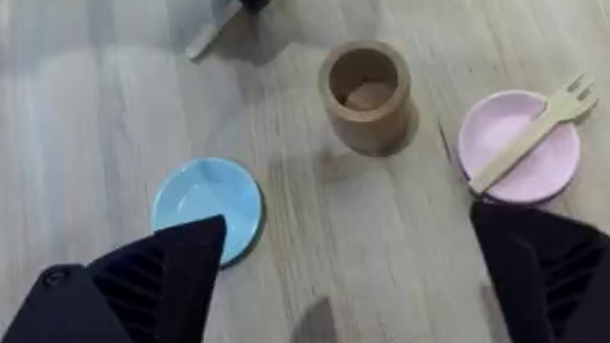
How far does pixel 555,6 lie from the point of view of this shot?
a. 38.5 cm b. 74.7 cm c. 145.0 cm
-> a
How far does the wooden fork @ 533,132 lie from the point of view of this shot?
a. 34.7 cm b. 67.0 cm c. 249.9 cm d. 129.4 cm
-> a
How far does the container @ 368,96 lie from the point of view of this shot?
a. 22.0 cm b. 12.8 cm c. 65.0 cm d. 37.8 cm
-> d
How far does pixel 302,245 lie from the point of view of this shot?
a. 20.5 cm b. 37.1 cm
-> b
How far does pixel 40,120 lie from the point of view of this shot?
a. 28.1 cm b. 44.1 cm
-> b
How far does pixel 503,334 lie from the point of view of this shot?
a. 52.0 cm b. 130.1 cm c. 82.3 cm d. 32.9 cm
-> d
